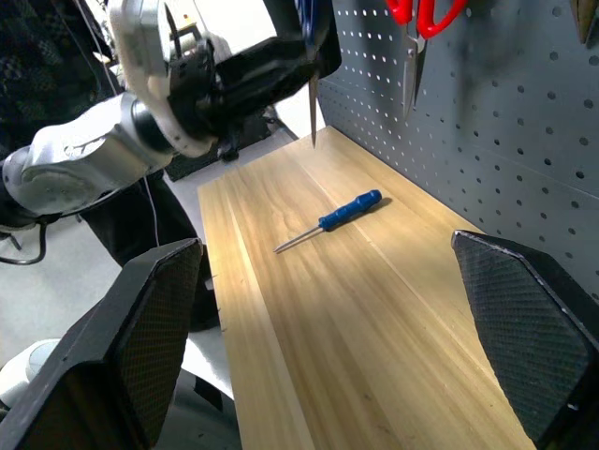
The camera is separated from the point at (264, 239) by 50 cm.
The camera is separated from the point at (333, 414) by 28 cm.
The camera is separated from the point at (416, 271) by 37 cm.
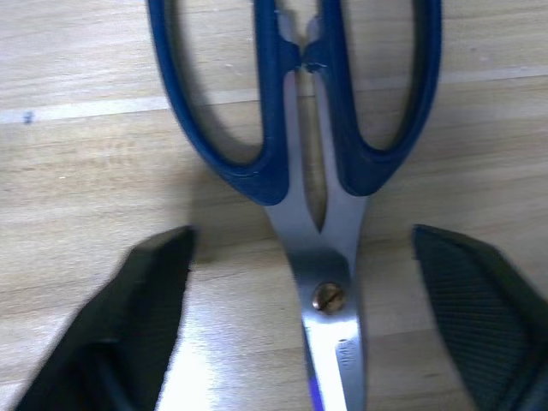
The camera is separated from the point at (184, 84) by 11 cm.
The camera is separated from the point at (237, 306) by 11 cm.
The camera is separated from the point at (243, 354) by 11 cm.
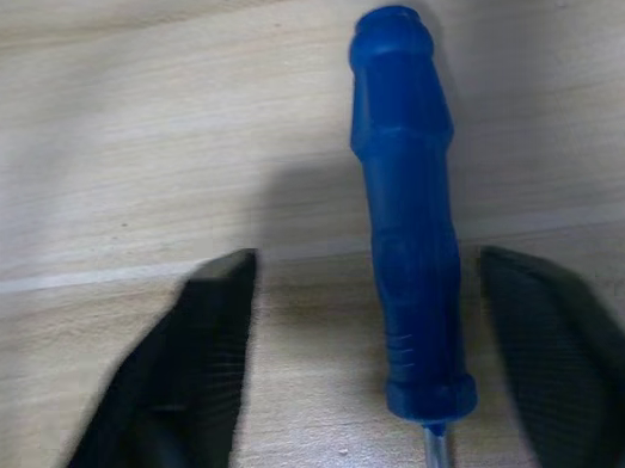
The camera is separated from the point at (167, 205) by 12 cm.
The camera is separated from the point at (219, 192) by 12 cm.
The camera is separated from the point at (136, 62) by 13 cm.
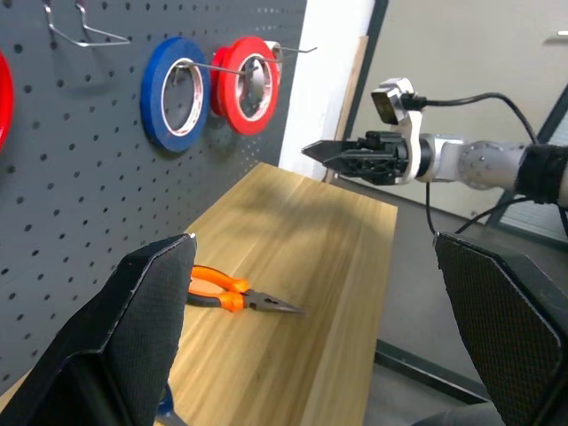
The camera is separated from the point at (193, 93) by 39 cm.
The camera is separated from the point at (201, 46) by 37 cm.
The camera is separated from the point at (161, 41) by 32 cm.
